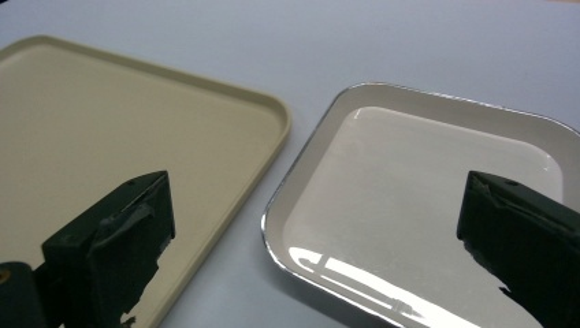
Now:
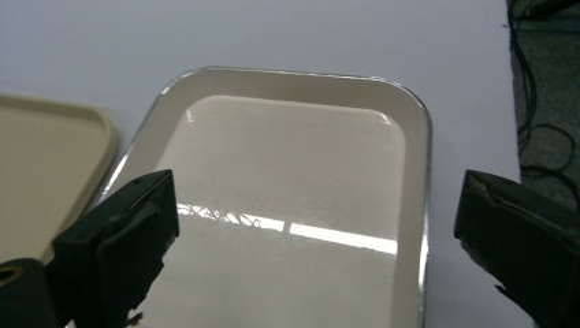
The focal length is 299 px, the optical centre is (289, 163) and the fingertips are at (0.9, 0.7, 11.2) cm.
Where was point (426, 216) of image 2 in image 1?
out of view
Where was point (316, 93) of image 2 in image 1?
[471, 119]
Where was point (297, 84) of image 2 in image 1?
[455, 108]
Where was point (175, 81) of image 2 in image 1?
[348, 90]
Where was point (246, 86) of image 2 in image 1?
[404, 103]
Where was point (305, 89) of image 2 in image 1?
[461, 114]
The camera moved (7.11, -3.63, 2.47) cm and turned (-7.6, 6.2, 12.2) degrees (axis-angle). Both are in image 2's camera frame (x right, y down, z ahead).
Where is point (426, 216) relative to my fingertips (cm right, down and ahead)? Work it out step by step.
Match in image 1: out of view, so can't triangulate
Estimated depth ≈ 12.6 cm
Right of the camera = (x - centre x) * depth / focal length = (426 - 289) * 12.6 / 299 = 5.8 cm
Down from the camera = (y - centre y) * depth / focal length = (216 - 163) * 12.6 / 299 = 2.2 cm
From the fingertips = (right, down, depth) - fingertips = (5.8, 2.2, 12.6) - (0.9, 0.7, 11.2) = (4.9, 1.5, 1.4) cm
Would the fingertips close on that exact spot? no
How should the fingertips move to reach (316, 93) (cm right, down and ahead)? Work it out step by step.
Match in image 1: (471, 119)
Lens distortion: small
Without the rotation = (471, 119) rotated by (7.6, -6.2, -12.2) degrees = (418, 47)
Parallax in x = 418 - 316 = 102 px
Pixels from centre = 418 - 289 = 129 px
Depth = (focal length * move right - pixels from centre * move ahead) / parallax = (299 * 7.11 - 129 * 2.47) / 102 = (2125.89 - 318.63) / 102 = 1807.26 / 102 = 17.7 cm
Right of the camera = (x - centre x) * depth / focal length = (316 - 289) * 17.7 / 299 = 1.6 cm
Down from the camera = (y - centre y) * depth / focal length = (93 - 163) * 17.7 / 299 = -4.1 cm
From the fingertips = (right, down, depth) - fingertips = (1.6, -4.1, 17.7) - (0.9, 0.7, 11.2) = (0.7, -4.8, 6.5) cm
Would the fingertips close on that exact spot? no
